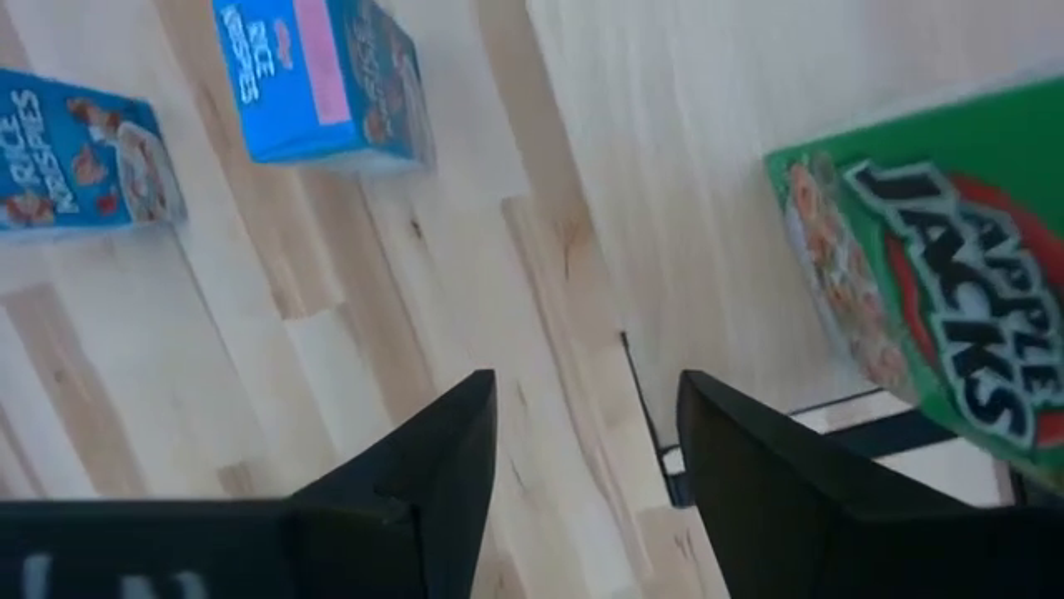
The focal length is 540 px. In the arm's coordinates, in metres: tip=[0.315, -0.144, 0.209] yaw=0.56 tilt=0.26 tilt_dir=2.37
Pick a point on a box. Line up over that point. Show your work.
Box: at (320, 52)
Where the gripper would land: (578, 293)
Error right in the picture ≈ -0.096 m
Error up in the picture ≈ 0.098 m
Picture right, in the arm's axes = (cos(yaw), sin(yaw)) = (cos(0.56), sin(0.56)) = (0.847, 0.531)
Picture up, in the arm's axes = (-sin(yaw), cos(yaw)) = (-0.531, 0.847)
Move = error right × picture right + error up × picture up = -0.096 × (0.847, 0.531) + 0.098 × (-0.531, 0.847) = (-0.133, 0.032) m
Goal = tip + move = (0.315, -0.144) + (-0.133, 0.032) = (0.182, -0.112) m
Distance to move = √((-0.133)² + 0.032²) = 0.137 m
Lined up already (within 0.02 m)? 0.137 ≥ 0.02, so no
